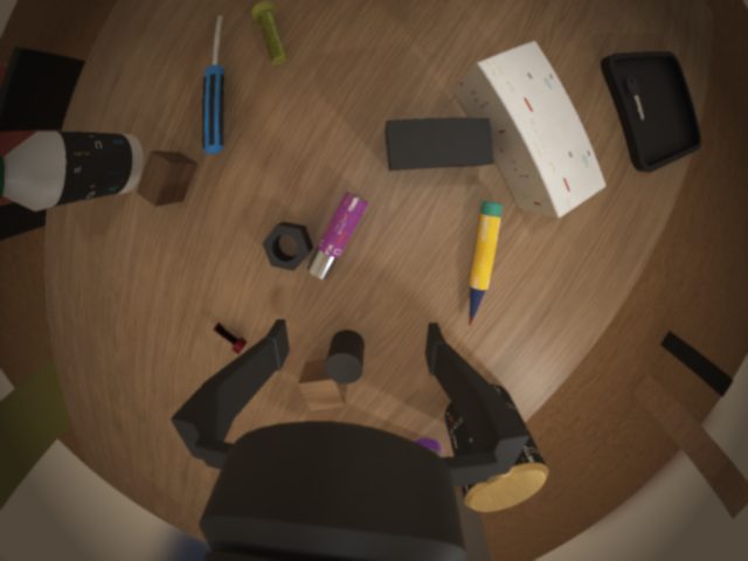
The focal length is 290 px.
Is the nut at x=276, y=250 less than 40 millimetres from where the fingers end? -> No.
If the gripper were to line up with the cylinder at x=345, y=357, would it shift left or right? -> Left.
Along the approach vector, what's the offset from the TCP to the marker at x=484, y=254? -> 55 millimetres.
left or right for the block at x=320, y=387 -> Left.
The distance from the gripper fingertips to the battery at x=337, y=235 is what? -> 74 millimetres.
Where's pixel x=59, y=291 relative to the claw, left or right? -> Left.
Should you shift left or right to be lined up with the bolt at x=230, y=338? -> Left.
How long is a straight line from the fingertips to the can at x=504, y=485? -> 164 millimetres.
